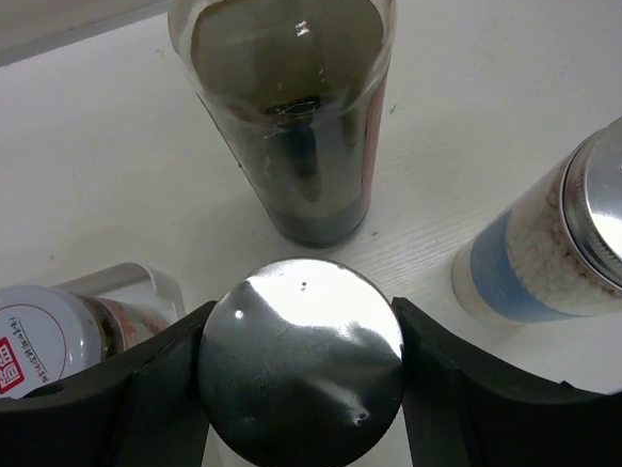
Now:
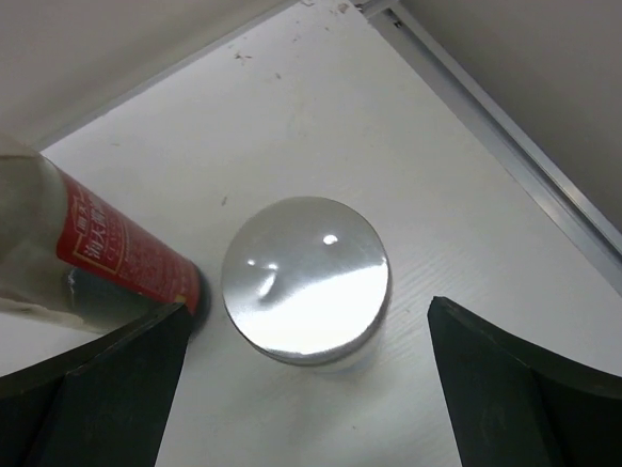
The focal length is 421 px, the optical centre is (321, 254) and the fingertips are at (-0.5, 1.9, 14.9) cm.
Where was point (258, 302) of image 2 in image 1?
out of view
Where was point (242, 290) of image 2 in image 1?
[611, 195]
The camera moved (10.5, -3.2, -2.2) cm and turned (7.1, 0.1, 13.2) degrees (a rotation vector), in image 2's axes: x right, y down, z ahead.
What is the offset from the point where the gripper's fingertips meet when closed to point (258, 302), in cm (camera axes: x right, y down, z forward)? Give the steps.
Same point in image 1: out of view, so can't triangulate
Depth: about 13.9 cm
Right of the camera = (x - centre x) * depth / focal length = (258 - 321) * 13.9 / 421 = -2.1 cm
Down from the camera = (y - centre y) * depth / focal length = (302 - 254) * 13.9 / 421 = 1.6 cm
From the fingertips = (right, down, depth) - fingertips = (-2.1, 1.6, 13.9) - (-0.5, 1.9, 14.9) = (-1.6, -0.3, -1.0) cm
Would the fingertips close on that exact spot? maybe
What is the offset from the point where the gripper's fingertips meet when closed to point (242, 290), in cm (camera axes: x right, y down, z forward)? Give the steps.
Same point in image 1: (611, 195)
Lens distortion: small
Without the rotation = (611, 195) rotated by (-7.1, -0.1, -13.2) degrees = (590, 184)
Disparity in x = 590 - 242 = 348 px
Pixels from centre = 590 - 321 = 269 px
Depth = (focal length * move right - pixels from centre * move ahead) / disparity = (421 * 10.5 - 269 * (-2.2)) / 348 = (4420.5 - (-591.8)) / 348 = 5012.3 / 348 = 14.4 cm
Right of the camera = (x - centre x) * depth / focal length = (242 - 321) * 14.4 / 421 = -2.7 cm
Down from the camera = (y - centre y) * depth / focal length = (290 - 254) * 14.4 / 421 = 1.2 cm
From the fingertips = (right, down, depth) - fingertips = (-2.7, 1.2, 14.4) - (-0.5, 1.9, 14.9) = (-2.2, -0.7, -0.5) cm
Would the fingertips close on that exact spot? maybe
